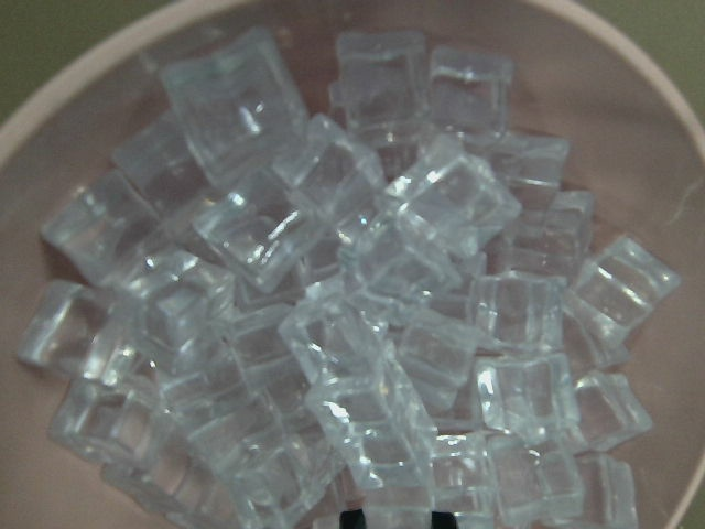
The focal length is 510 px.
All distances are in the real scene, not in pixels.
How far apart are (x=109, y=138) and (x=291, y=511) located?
4.78 inches

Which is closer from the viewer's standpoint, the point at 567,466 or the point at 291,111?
the point at 291,111

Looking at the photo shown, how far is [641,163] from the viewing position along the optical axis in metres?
0.18

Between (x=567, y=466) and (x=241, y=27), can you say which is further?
(x=567, y=466)

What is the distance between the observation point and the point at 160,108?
0.13 metres

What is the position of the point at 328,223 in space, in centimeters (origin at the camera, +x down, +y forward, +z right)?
(-1.1, 14.4, -0.7)

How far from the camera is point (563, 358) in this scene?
171mm

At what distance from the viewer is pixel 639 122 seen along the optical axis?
0.588ft

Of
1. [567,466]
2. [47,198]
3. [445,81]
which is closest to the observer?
[47,198]

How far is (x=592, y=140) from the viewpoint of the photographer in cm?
17.5

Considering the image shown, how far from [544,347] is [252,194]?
107 millimetres

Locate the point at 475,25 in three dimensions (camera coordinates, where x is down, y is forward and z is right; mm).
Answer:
(-70, 151, 36)

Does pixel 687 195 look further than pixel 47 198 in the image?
Yes

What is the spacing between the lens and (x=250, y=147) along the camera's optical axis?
0.445 ft

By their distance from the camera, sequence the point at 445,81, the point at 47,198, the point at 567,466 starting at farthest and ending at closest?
the point at 567,466, the point at 445,81, the point at 47,198

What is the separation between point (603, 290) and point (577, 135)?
0.05 metres

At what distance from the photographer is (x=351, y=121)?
0.481 feet

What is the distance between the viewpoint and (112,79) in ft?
0.41

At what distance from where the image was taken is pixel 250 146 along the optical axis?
0.14m

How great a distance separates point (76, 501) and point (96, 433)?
1.06 inches

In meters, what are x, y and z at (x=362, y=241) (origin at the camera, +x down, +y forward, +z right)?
(-0.006, 0.146, 0.003)

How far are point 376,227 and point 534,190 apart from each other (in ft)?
0.19

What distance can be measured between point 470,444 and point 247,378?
75mm
